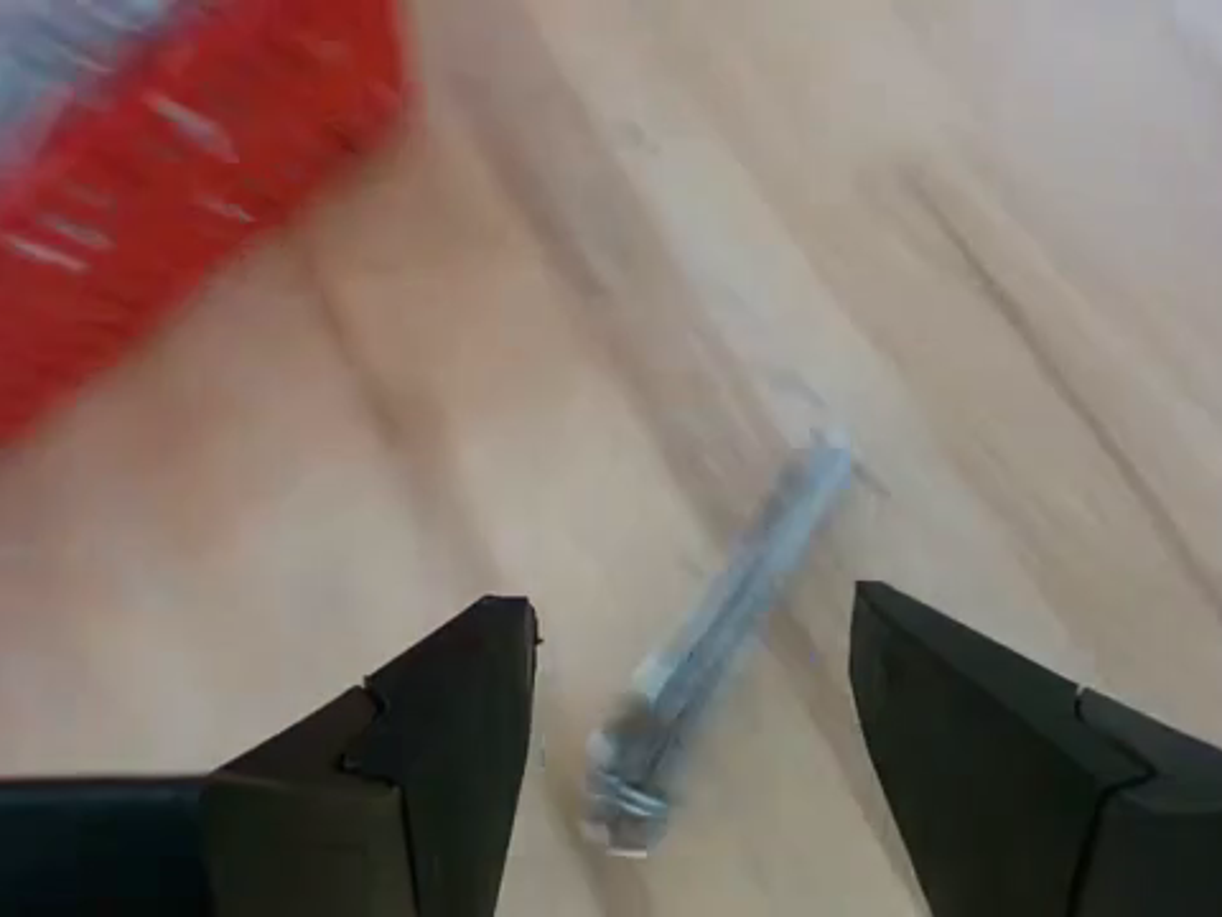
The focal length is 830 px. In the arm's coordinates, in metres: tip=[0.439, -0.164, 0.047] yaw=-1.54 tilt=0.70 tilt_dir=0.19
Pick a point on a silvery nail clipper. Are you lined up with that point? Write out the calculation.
Silvery nail clipper: pixel (721, 625)
Going straight down, the gripper lands at: (700, 647)
Error right in the image ~ 0.004 m
Error up in the image ~ 0.004 m
Image right, in the arm's axes = (cos(yaw), sin(yaw)) = (cos(-1.54), sin(-1.54)) = (0.031, -1.000)
Image up, in the arm's axes = (-sin(yaw), cos(yaw)) = (1.000, 0.031)
Move = error right * image right + error up * image up = 0.004 * (0.031, -1.000) + 0.004 * (1.000, 0.031) = (0.004, -0.004) m
Goal = tip + move = (0.439, -0.164) + (0.004, -0.004) = (0.443, -0.168) m
Length of the move = sqrt(0.004**2 + (-0.004)**2) = 0.006 m
Lined up (within 0.02 m)? 0.006 < 0.02, so yes
